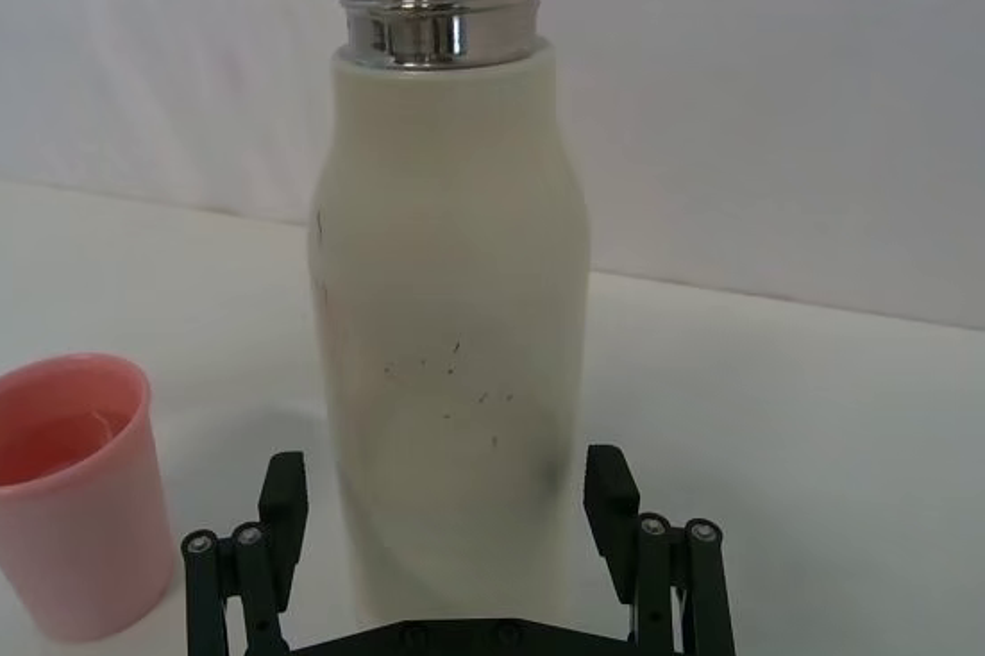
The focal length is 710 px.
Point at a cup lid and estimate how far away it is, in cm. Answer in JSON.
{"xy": [58, 494], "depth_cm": 21.1}
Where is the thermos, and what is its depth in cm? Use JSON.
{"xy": [449, 320], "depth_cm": 14.4}
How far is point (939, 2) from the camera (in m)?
0.32
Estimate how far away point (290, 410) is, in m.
0.36
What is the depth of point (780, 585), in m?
0.26
